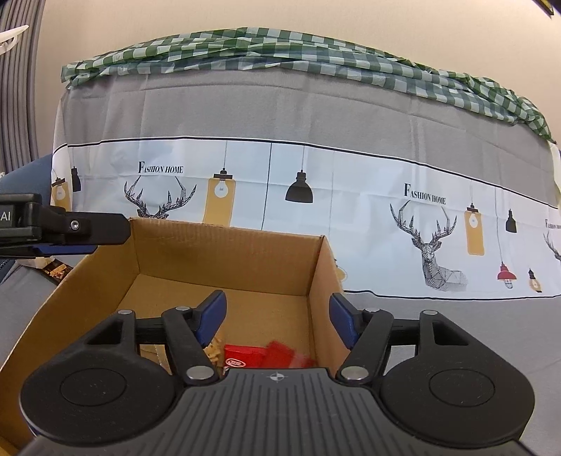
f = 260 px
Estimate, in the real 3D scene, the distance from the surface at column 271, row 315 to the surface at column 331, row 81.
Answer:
0.495 m.
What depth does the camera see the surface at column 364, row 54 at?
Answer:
0.487 m.
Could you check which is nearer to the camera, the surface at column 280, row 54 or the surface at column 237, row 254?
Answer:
The surface at column 237, row 254.
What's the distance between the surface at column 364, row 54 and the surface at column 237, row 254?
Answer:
0.539 m.
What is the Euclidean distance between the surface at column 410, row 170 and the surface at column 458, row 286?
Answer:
0.279 m.
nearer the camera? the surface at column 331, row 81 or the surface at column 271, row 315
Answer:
The surface at column 271, row 315.
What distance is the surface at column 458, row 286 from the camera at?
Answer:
0.454 m.
